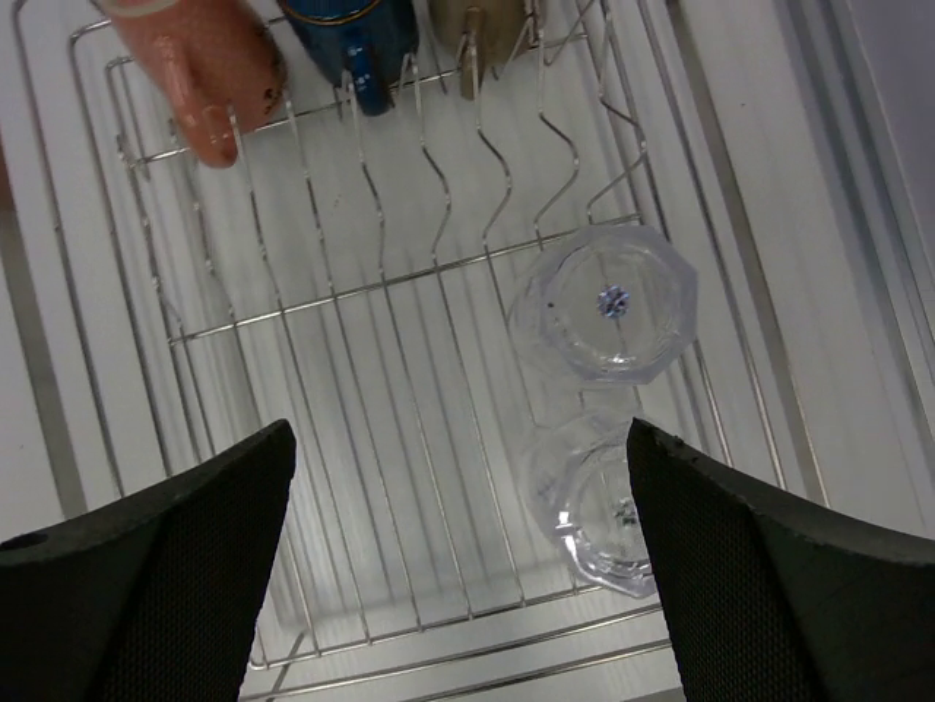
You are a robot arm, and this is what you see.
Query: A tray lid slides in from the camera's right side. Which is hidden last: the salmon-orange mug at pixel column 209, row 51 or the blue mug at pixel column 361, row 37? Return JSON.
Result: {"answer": "the salmon-orange mug"}
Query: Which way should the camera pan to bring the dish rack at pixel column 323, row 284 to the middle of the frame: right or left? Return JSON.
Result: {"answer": "left"}
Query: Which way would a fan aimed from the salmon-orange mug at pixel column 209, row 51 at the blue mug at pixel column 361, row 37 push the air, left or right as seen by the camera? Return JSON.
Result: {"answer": "right"}
